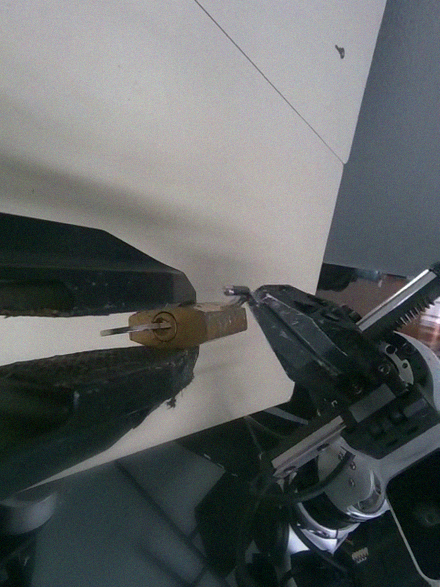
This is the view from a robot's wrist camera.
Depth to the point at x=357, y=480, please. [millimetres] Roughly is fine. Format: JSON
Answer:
{"result_mm": 238}
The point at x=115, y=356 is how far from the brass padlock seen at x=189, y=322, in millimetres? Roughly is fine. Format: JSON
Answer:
{"result_mm": 21}
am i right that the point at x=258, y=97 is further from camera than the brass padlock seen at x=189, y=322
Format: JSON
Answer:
{"result": true}
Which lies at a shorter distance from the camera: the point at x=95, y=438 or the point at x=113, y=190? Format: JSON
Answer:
{"result": "point at x=95, y=438"}
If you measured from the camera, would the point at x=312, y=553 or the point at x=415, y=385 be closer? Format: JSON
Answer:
{"result": "point at x=415, y=385"}
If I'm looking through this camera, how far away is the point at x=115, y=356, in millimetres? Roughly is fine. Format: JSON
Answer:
{"result_mm": 82}
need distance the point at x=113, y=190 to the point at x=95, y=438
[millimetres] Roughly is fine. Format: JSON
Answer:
{"result_mm": 229}
